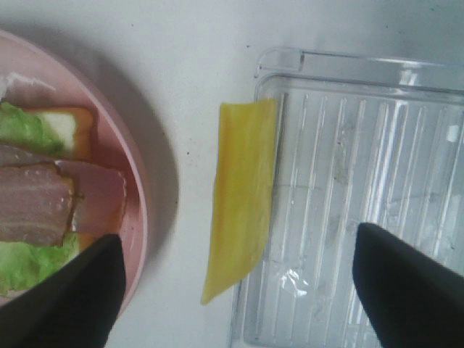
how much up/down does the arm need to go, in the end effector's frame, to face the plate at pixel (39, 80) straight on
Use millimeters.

39 mm up

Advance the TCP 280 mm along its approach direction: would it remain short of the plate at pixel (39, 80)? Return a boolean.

False

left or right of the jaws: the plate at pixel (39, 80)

Left

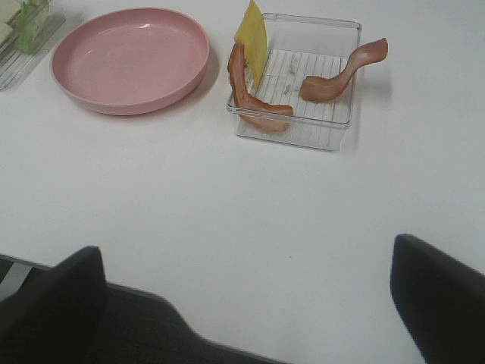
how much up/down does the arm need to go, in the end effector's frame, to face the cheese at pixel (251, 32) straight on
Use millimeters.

62 mm up

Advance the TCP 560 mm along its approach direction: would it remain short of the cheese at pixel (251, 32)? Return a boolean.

False

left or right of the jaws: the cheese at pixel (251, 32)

Right

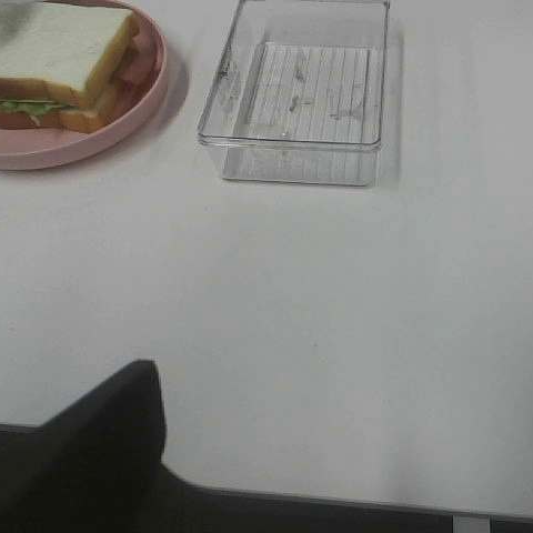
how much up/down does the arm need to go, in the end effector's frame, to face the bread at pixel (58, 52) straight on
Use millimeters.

57 mm up

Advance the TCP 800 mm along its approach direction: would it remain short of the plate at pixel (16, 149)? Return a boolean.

False

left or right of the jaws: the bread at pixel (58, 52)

Left

